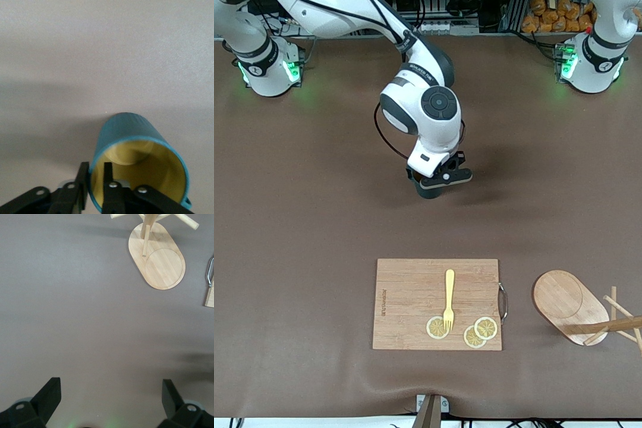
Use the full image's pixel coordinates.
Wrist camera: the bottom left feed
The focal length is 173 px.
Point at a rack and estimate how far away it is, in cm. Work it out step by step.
Pixel: (159, 258)
Opposite edges: (133, 258), (176, 244)
Size in pixels = √((176 − 133)² + (258 − 244)²) = 45 px
Physical size ≈ 14.0 cm
Distance = focal length × physical size ÷ size in pixels = 173 × 14.0 ÷ 45 = 53.8 cm
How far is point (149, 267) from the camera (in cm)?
54.9
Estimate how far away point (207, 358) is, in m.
0.621
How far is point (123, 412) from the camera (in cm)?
67.6
